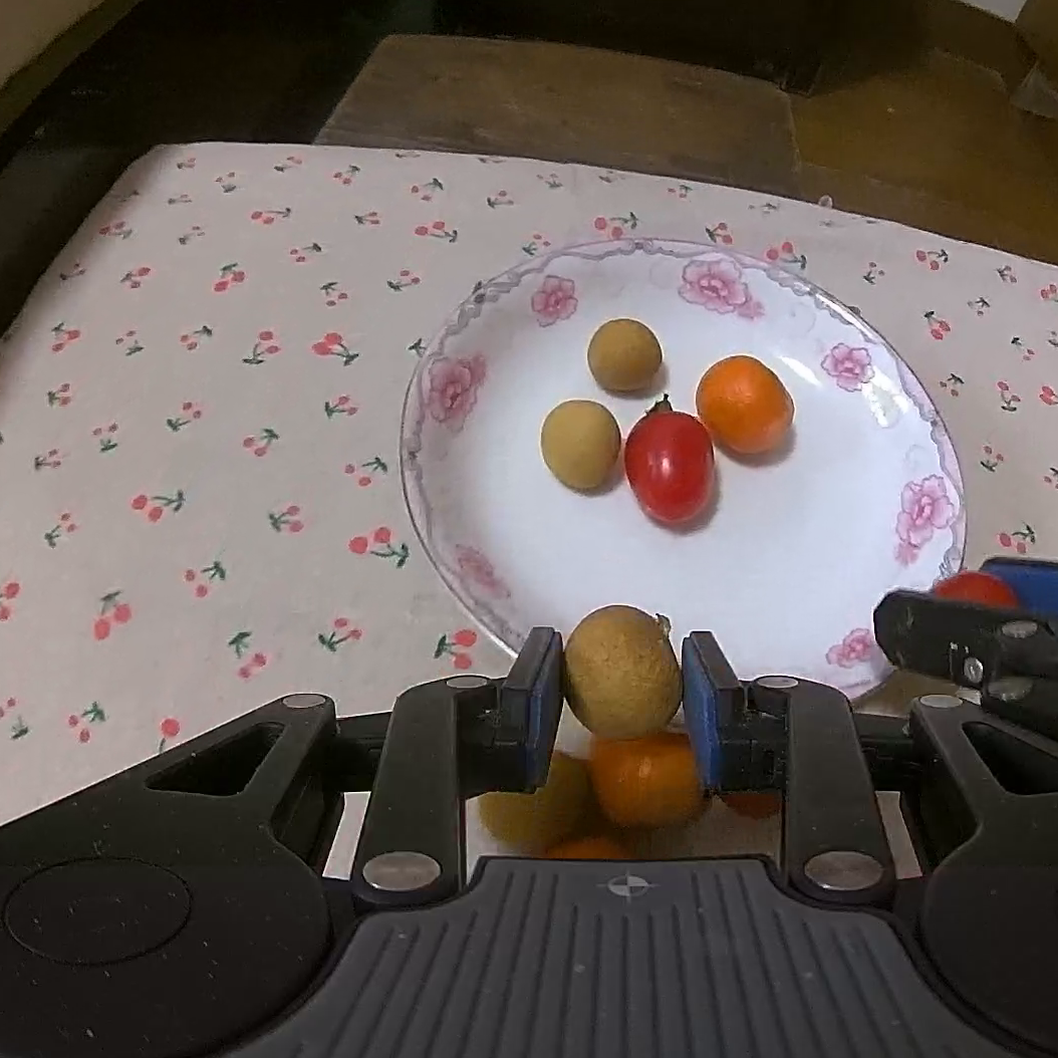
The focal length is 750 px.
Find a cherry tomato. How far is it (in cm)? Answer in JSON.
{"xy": [671, 457], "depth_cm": 23.9}
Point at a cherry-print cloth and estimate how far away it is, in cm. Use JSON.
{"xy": [159, 422], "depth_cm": 24.1}
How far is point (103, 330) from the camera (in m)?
0.257
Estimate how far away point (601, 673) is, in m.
0.147
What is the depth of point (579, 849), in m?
0.180
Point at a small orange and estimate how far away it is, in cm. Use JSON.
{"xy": [746, 404], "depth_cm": 25.2}
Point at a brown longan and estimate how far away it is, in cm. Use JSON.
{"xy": [622, 670], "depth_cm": 14.6}
